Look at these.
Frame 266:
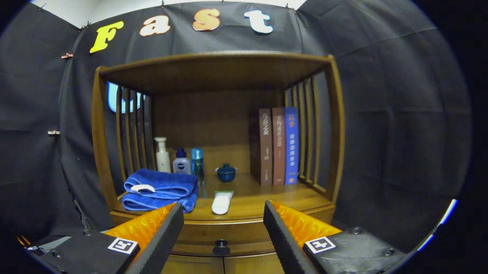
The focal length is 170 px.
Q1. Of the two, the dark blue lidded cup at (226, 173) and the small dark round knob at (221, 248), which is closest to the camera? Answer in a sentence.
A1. Looking at the dark blue lidded cup at (226, 173) and the small dark round knob at (221, 248), the camera sits closer to the small dark round knob.

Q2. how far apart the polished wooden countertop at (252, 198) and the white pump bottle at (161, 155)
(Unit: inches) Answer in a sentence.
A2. The polished wooden countertop at (252, 198) and the white pump bottle at (161, 155) are 12.5 inches apart.

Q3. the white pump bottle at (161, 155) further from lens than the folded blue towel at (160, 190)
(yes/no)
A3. yes

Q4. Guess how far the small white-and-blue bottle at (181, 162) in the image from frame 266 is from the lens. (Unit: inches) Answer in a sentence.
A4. Along the camera's viewing axis, the small white-and-blue bottle at (181, 162) in the image from frame 266 is 21.0 inches out.

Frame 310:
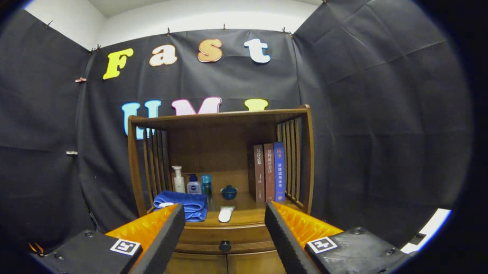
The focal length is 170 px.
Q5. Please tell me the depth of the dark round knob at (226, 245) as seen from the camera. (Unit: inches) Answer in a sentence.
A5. From the viewpoint of this photo, the dark round knob at (226, 245) is 16.3 inches away.

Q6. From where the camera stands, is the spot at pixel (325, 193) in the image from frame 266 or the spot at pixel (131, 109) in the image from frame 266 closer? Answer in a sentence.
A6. Comparing how far the spot at pixel (325, 193) in the image from frame 266 and the spot at pixel (131, 109) in the image from frame 266 are from the camera, the nearer is the spot at pixel (325, 193) in the image from frame 266.

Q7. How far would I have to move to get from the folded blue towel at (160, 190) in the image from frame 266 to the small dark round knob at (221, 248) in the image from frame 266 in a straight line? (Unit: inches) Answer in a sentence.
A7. Measured in 3D, the distance from the folded blue towel at (160, 190) in the image from frame 266 to the small dark round knob at (221, 248) in the image from frame 266 is 8.2 inches.

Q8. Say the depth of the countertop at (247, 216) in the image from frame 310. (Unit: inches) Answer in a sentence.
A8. Relative to the camera, the countertop at (247, 216) in the image from frame 310 sits at a depth of 20.7 inches.

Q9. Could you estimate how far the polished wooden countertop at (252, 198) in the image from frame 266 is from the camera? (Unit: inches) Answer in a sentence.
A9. The polished wooden countertop at (252, 198) in the image from frame 266 sits 16.7 inches from the camera.

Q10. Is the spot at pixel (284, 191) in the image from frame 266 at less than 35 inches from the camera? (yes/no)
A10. yes

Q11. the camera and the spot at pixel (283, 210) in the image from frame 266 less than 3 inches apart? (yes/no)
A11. no

